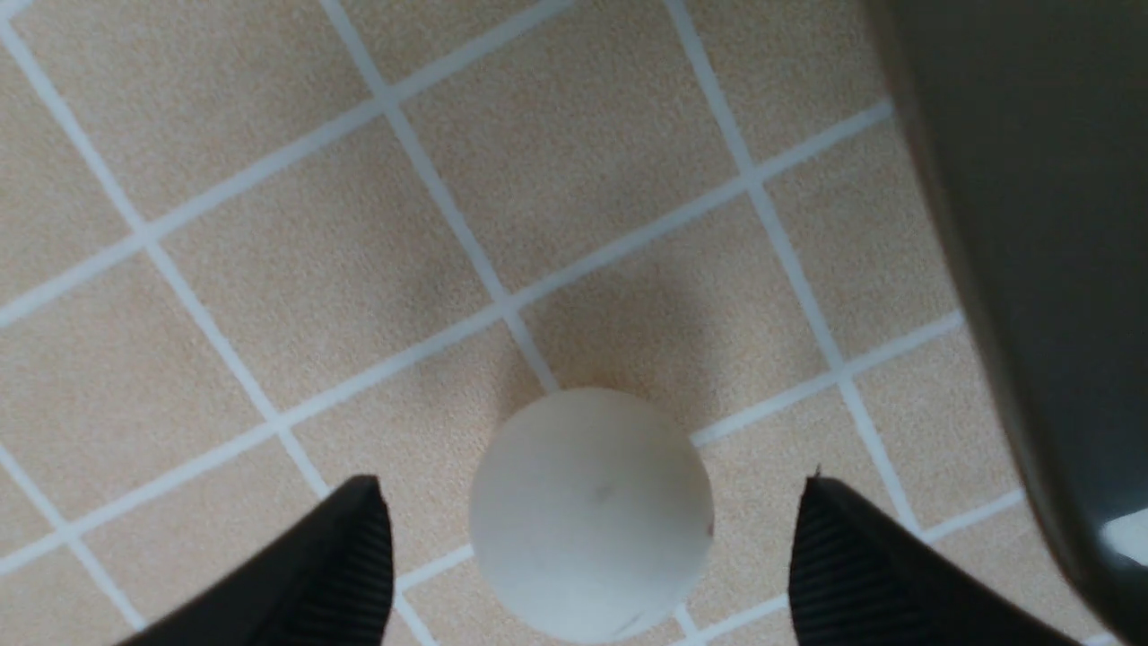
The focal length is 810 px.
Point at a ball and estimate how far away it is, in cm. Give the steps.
Location: (592, 499)
Edges: (470, 516), (712, 516)
Span in pixels = 712 − 470 = 242 px
Physical span ≈ 3.6 cm
Distance = focal length × physical span / span in pixels = 810 × 3.6 / 242 = 12.0 cm
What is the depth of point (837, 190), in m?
0.13
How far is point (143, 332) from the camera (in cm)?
13.9
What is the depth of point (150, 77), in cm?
12.7
